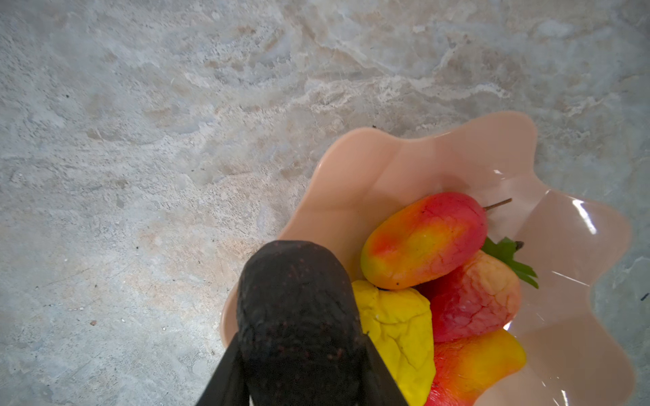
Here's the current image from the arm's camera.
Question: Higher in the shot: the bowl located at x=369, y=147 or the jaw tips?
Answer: the bowl located at x=369, y=147

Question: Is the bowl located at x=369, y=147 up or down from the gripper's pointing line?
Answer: up

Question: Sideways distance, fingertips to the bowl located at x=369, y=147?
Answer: 0.031 meters right

